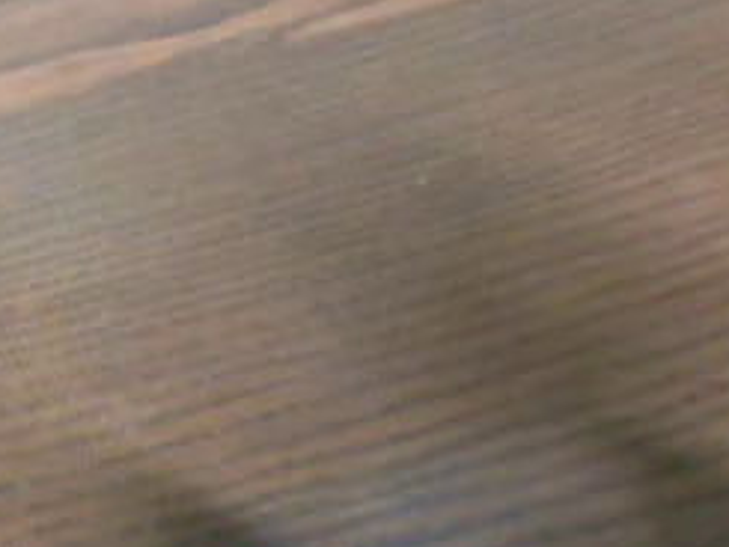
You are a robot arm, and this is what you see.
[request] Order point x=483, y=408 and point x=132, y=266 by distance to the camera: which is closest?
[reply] point x=483, y=408
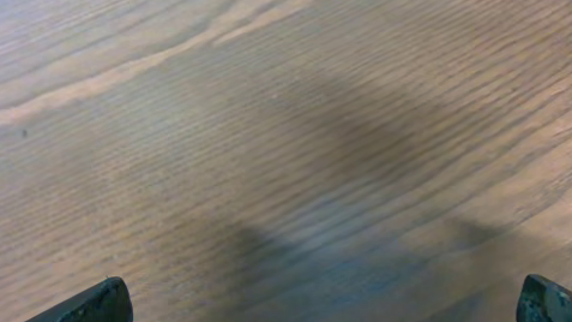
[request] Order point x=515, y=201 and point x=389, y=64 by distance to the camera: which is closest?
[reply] point x=515, y=201
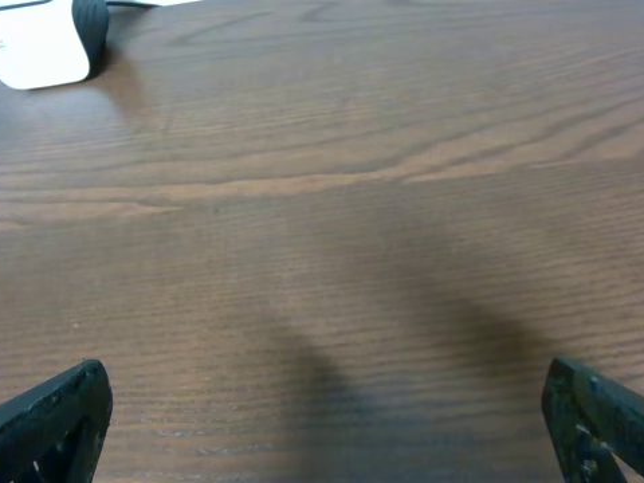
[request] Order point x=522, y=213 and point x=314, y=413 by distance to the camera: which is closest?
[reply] point x=314, y=413
